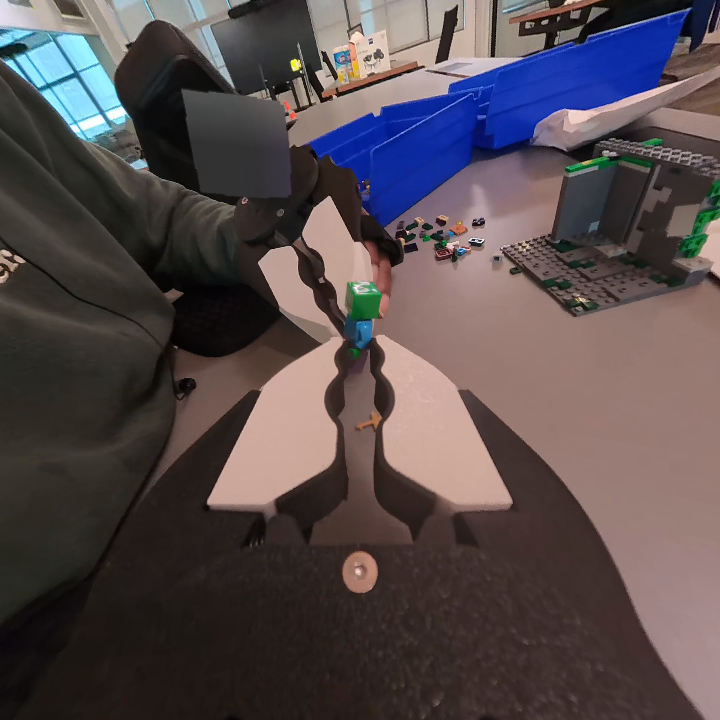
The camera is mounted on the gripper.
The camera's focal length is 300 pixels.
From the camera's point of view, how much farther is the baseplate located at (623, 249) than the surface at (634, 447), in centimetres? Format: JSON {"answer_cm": 10.5}
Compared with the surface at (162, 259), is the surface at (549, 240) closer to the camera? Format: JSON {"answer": true}
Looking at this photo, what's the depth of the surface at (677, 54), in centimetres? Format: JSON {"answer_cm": 338.9}
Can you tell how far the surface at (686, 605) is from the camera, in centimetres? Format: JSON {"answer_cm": 12.1}
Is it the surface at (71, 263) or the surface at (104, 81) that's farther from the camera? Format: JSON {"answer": "surface at (104, 81)"}
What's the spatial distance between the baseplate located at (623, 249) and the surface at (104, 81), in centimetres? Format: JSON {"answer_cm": 774.9}
